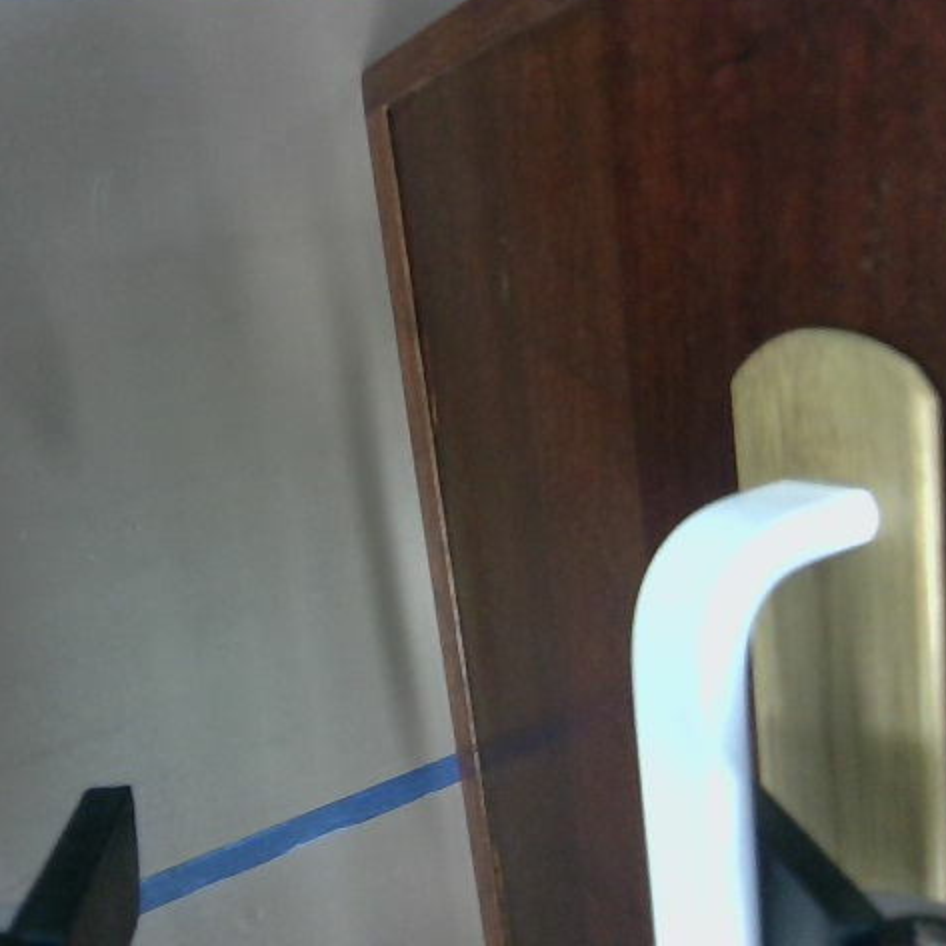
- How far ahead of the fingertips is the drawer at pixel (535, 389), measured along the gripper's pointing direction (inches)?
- 2.6 inches.
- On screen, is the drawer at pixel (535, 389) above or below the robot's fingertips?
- Above.
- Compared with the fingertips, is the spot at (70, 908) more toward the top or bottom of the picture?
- Bottom.
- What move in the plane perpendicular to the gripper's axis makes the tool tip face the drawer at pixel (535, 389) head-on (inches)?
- Right 1.3 inches, up 2.7 inches.
